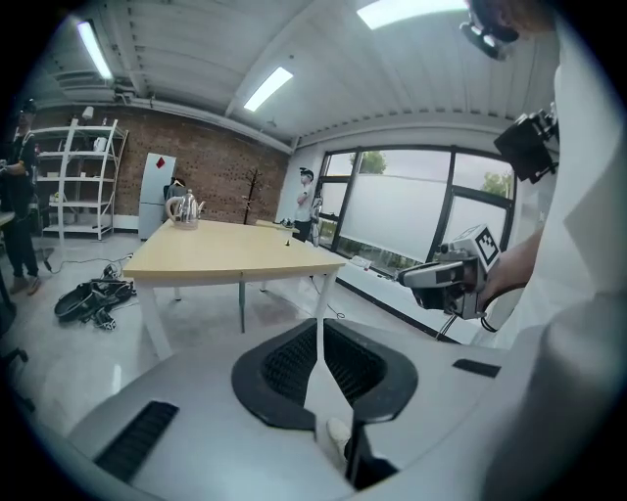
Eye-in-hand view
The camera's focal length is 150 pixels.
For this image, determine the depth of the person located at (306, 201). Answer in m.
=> approximately 2.14 metres
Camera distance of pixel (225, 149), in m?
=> approximately 2.54 metres
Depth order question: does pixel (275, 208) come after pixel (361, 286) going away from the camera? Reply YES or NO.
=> YES
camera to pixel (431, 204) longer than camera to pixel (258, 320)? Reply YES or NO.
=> YES
